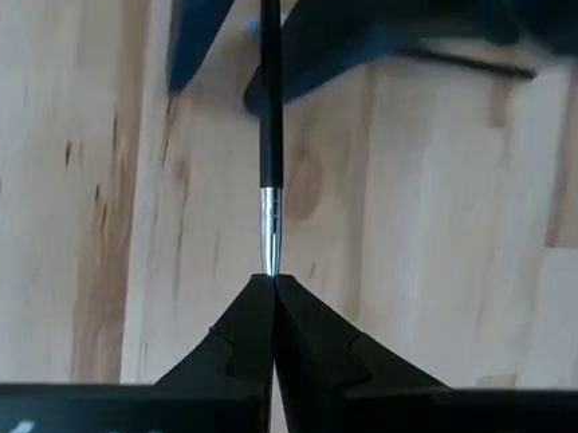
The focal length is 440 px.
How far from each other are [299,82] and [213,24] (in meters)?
0.034

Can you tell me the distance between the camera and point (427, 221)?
8.10 inches

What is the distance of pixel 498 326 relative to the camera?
0.238m

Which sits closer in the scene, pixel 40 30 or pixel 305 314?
pixel 305 314

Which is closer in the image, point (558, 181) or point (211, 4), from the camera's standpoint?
point (211, 4)

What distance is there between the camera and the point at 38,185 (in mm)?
125

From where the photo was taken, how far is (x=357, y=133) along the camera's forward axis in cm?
18.2

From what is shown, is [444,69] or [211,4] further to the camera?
[444,69]

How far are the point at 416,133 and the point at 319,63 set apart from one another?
0.083 m

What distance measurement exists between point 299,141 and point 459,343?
5.27 inches

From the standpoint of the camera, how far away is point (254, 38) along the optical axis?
6.14 inches

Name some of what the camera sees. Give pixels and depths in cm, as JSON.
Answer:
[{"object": "silvery ferrule", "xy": [271, 252], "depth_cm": 10.5}, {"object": "thin makeup brush", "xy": [268, 138], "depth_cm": 11.2}]

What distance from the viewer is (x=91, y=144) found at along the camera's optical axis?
0.432ft

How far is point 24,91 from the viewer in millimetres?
121

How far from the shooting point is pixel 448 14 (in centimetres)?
10.8

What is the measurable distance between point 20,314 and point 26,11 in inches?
3.59

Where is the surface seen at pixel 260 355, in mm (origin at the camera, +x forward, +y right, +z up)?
(65, -4, -21)

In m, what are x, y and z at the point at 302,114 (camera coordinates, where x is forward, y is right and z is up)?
(0.169, 0.005, 0.039)
